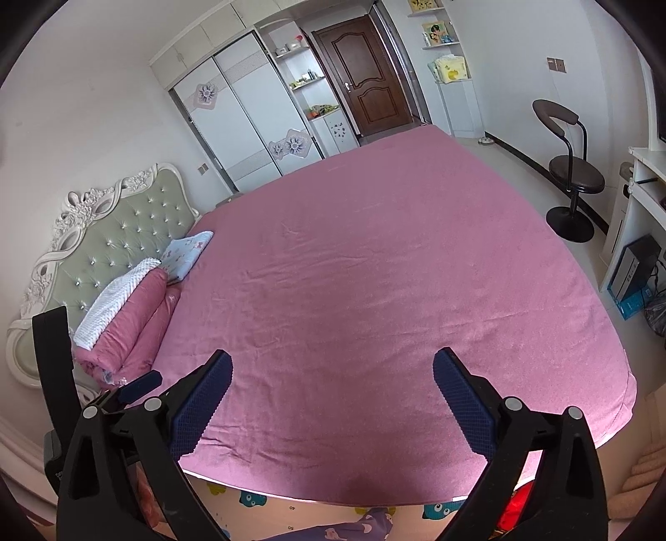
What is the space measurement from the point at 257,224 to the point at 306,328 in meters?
0.88

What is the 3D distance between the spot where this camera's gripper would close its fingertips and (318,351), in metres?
0.53

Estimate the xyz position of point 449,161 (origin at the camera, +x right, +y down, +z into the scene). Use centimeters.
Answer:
(55.8, -55.9, 102.3)

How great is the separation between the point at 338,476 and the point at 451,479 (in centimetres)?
21.3

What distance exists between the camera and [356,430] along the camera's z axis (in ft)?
1.47

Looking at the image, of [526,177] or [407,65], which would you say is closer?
[526,177]

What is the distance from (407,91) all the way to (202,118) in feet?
9.31

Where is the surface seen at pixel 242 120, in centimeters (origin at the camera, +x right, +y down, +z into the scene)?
(-98.4, -175.6, 230.1)

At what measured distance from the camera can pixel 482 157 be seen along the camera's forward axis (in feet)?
6.47

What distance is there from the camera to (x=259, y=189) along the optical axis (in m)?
1.88

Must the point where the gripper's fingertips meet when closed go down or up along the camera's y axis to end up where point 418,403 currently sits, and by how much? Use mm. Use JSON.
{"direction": "down", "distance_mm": 204}

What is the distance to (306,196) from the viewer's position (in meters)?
1.36

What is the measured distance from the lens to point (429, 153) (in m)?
1.16

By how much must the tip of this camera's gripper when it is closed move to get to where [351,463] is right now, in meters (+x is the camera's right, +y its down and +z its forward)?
(0.036, 0.315, 0.268)

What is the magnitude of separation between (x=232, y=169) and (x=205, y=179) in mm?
391

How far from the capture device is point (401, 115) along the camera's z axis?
11.112ft

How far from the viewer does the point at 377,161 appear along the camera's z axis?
132.4cm

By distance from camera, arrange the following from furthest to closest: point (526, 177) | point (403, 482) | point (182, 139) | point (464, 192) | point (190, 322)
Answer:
point (182, 139) → point (526, 177) → point (190, 322) → point (464, 192) → point (403, 482)

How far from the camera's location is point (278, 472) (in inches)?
16.77

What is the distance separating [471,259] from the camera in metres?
0.61

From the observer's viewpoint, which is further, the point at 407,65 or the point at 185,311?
the point at 407,65

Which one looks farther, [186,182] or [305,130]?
[305,130]

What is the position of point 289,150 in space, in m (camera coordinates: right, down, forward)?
(-0.473, -1.449, 2.583)

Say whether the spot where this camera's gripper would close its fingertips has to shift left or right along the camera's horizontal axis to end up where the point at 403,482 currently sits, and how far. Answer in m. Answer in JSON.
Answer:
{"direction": "right", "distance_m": 0.127}

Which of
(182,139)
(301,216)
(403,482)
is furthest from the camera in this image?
(182,139)

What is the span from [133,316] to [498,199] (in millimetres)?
1541

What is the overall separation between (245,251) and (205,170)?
6.460ft
